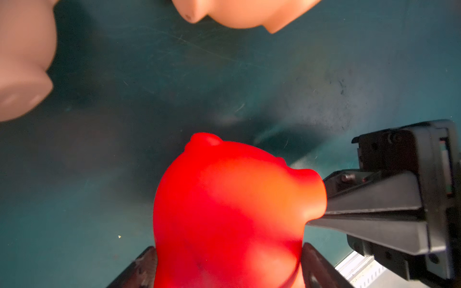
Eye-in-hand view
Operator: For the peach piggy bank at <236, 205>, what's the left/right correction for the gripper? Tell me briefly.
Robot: 4 mm right or so.
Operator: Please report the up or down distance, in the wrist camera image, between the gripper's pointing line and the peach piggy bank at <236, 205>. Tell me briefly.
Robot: Estimate: 26 mm up.
